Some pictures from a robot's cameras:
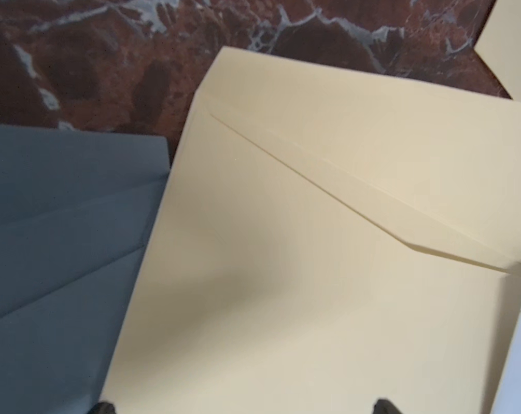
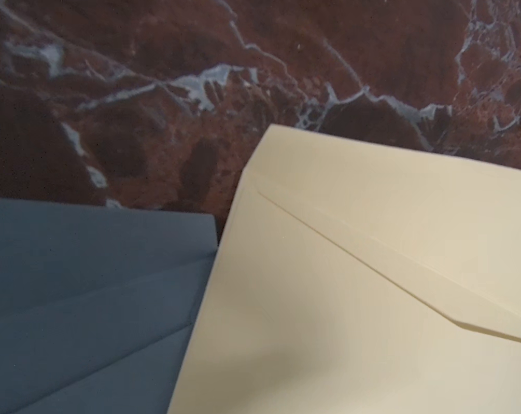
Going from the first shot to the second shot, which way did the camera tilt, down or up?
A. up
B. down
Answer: A
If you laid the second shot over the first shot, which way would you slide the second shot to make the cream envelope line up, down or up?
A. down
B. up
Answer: B
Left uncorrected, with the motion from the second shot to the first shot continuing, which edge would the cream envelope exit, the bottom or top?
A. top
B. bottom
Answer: A
